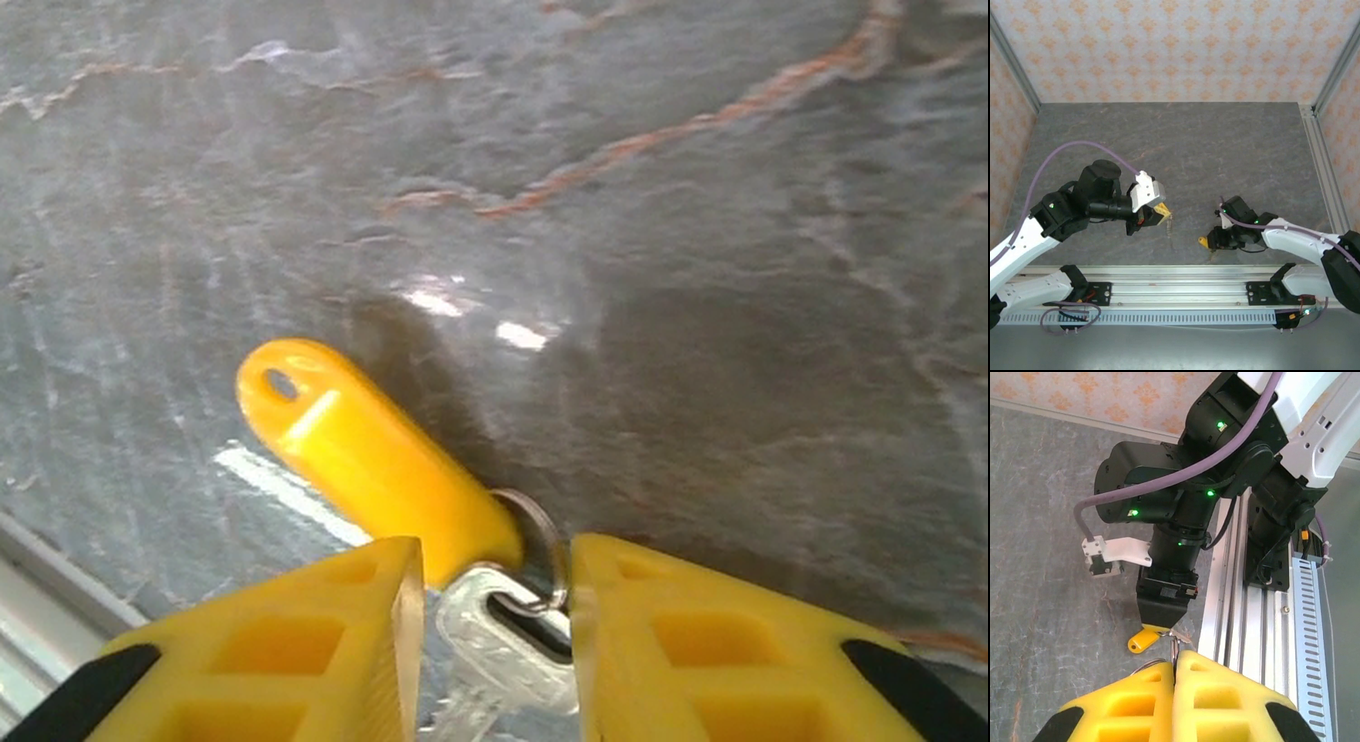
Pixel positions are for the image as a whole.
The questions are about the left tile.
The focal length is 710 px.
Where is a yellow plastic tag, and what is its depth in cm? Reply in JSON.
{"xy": [367, 452], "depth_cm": 9.6}
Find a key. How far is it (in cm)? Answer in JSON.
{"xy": [513, 643], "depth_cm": 10.1}
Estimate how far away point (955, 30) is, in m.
0.06
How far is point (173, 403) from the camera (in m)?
0.13
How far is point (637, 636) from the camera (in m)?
0.07
